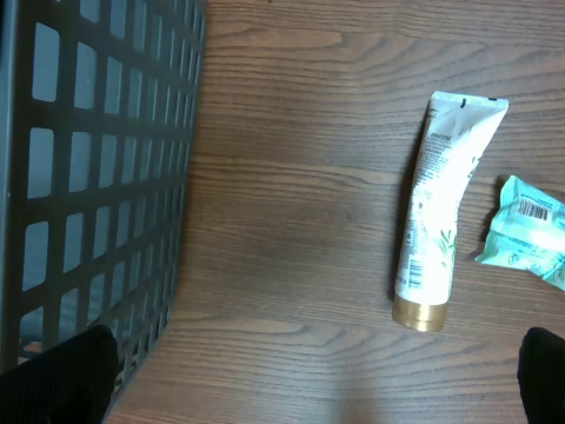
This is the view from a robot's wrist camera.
Query: If a cloth were dragged sideways across the view toward the left, which would be the final one it met, the white tube or the teal packet @ 554,245?
Result: The white tube.
Query: If the wrist camera were aimed at the teal packet @ 554,245, which way should it pan to aim at the white tube, right or left?
Result: Left.
Query: If a loop walks image rows from top to bottom, which of the white tube or the teal packet @ 554,245 does it hit last?
Result: The teal packet.
Query: If this photo were printed as a transparency, would the grey basket @ 66,139 appear on the right or left when viewed face-up?
Result: Left.
Query: After a quarter turn clockwise of the image, which of the white tube or the teal packet @ 554,245 lies closer to the right edge?
Result: The white tube.
